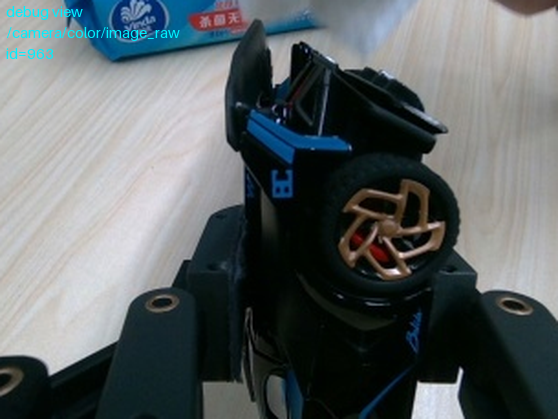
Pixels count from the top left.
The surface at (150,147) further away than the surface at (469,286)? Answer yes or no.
yes
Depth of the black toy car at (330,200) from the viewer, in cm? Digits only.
6.8
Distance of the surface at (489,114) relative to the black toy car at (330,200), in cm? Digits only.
23.7
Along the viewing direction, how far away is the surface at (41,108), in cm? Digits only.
25.0
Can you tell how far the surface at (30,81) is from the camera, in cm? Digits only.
26.4
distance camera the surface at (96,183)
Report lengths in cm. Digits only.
22.0
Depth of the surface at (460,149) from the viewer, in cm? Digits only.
24.1
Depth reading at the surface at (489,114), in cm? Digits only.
25.8
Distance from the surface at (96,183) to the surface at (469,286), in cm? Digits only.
20.2
